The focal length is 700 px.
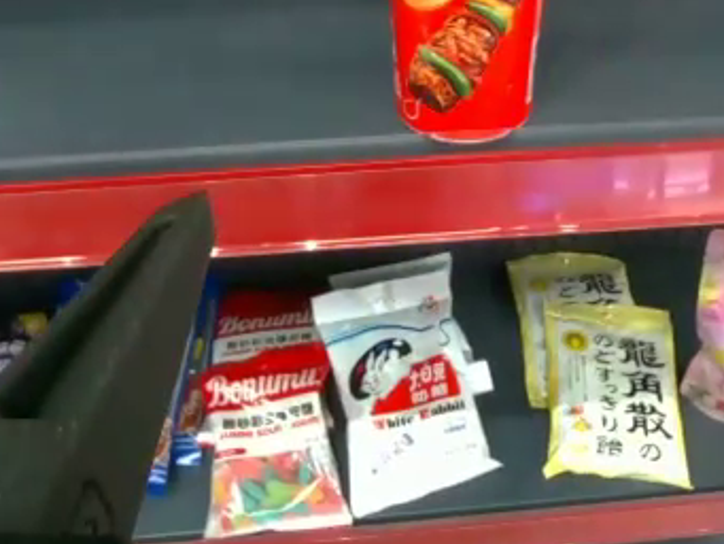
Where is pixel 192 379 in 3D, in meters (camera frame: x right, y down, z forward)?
(-0.166, 0.106, 0.719)

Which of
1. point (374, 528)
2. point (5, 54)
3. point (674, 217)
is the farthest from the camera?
point (374, 528)

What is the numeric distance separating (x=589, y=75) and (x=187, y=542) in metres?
0.524

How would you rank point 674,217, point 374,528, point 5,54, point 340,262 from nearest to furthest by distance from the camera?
point 674,217 < point 5,54 < point 374,528 < point 340,262

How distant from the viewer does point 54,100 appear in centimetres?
37.0

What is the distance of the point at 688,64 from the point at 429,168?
157mm

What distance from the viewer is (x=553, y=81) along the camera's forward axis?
0.343 meters

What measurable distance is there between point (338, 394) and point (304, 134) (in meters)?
0.404

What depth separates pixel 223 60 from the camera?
0.387m

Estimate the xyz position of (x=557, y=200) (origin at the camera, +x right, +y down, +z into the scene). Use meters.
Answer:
(0.091, -0.033, 0.321)

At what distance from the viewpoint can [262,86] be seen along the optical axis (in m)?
0.365

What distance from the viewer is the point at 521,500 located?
62.9 cm

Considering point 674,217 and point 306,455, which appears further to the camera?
point 306,455

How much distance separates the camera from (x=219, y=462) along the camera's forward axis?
665 millimetres

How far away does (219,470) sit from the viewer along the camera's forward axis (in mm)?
663

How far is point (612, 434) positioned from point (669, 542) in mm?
409

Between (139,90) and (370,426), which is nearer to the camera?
(139,90)

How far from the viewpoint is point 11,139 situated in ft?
1.137

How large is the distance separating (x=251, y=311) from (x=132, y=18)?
0.398m

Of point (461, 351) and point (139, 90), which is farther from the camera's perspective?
point (461, 351)

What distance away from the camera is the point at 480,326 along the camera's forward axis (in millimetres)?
760

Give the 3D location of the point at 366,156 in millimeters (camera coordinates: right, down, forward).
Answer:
(2, -53, 322)

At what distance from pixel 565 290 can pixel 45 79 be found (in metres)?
0.549
